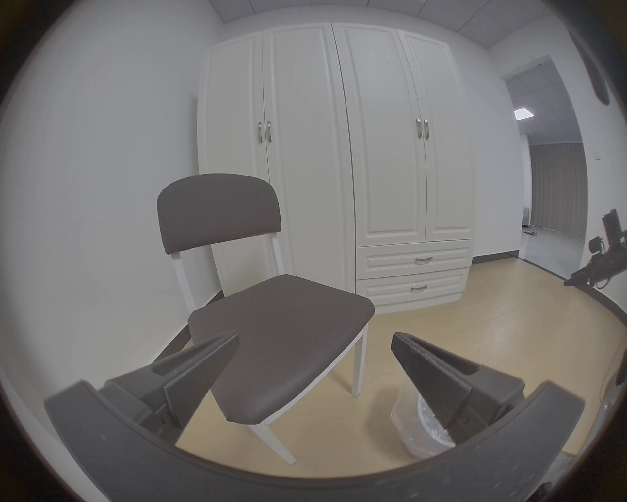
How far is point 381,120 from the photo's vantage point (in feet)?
2.159

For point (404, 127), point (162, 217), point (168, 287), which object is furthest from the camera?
point (168, 287)

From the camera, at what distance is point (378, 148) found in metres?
0.703

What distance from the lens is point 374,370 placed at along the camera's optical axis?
61.1cm

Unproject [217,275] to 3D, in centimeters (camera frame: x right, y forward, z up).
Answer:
(-74.1, 120.3, -18.5)

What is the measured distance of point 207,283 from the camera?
3.577 ft

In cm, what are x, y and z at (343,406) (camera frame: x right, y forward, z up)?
(11.2, 47.6, -56.3)

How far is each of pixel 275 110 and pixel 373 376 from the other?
4.195ft

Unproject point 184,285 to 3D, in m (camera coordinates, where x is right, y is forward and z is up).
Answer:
(-0.355, 0.397, -0.095)

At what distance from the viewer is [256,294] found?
47.9cm

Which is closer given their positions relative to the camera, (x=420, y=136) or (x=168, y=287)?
(x=420, y=136)

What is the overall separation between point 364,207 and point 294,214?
0.345 meters

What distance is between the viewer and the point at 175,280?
0.792m

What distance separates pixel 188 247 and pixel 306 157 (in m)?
0.629

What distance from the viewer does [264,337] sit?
0.308m

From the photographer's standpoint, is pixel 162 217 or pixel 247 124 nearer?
pixel 162 217

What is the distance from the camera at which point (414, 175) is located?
0.730 meters

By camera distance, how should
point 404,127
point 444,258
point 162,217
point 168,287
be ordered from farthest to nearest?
point 444,258 → point 168,287 → point 404,127 → point 162,217

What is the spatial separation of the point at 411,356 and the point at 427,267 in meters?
1.005

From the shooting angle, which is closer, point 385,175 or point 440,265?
point 385,175

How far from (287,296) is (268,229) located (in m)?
0.251

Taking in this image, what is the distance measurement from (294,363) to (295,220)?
0.669 metres

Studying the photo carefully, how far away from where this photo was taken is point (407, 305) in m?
0.952
